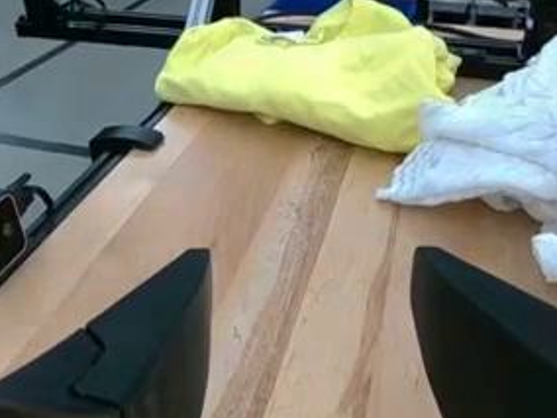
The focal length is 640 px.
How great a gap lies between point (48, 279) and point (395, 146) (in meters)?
0.29

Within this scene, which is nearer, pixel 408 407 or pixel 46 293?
pixel 408 407

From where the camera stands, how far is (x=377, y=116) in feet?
1.70

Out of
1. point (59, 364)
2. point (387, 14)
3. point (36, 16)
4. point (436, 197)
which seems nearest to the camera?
point (59, 364)

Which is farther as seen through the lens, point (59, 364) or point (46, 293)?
point (46, 293)

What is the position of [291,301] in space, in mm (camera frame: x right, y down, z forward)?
(7, 55, 386)

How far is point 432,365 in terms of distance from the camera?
0.10m

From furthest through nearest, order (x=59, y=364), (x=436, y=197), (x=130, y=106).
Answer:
(x=130, y=106) > (x=436, y=197) > (x=59, y=364)

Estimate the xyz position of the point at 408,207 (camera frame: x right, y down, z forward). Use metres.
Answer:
(0.095, -0.002, 0.471)

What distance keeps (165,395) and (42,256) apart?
1.221ft

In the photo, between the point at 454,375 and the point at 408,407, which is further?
the point at 408,407

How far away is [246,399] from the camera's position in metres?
0.33

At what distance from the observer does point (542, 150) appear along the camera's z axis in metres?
0.41

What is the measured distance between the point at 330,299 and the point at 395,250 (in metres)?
0.07

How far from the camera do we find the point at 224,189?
48.8 cm

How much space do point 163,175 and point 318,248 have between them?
15.0 cm

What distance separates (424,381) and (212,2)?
1.596 ft

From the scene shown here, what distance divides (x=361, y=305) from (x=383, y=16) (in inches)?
14.28

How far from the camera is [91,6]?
2.605 feet

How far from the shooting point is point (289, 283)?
0.40m

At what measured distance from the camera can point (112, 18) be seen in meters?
0.78

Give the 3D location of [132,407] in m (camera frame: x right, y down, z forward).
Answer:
(-0.014, 0.019, 0.061)

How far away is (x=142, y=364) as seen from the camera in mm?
66
